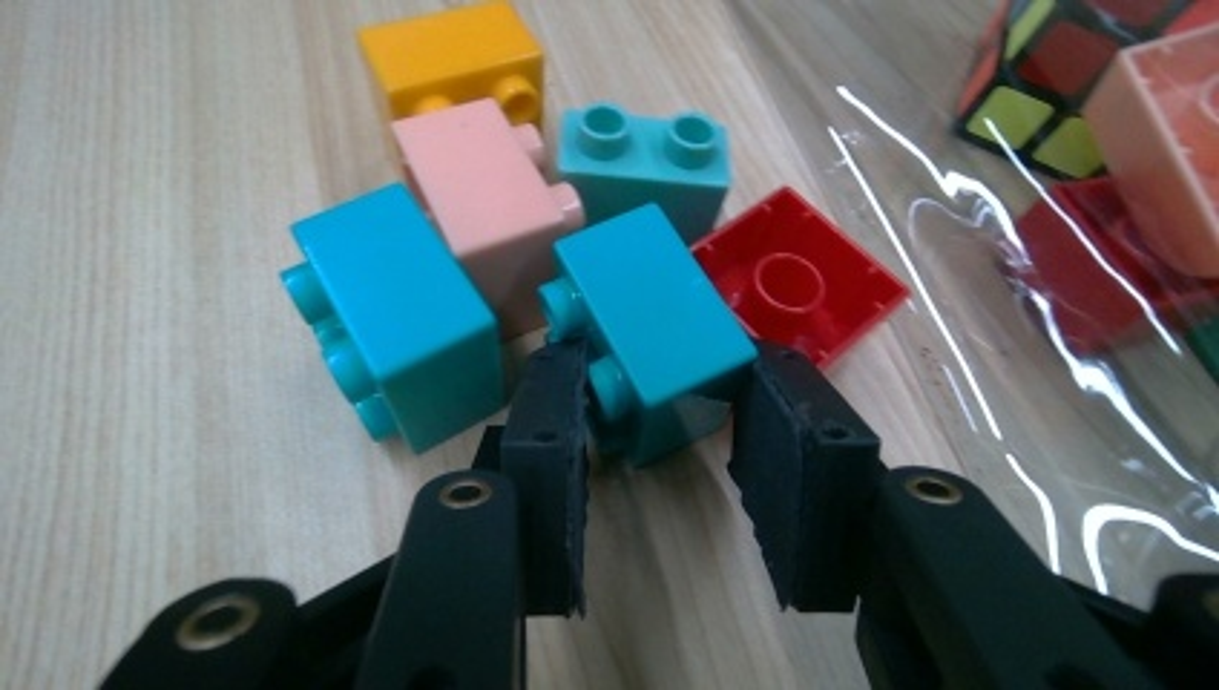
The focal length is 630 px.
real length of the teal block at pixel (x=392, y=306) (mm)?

42

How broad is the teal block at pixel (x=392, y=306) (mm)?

23

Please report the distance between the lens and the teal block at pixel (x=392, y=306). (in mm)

90

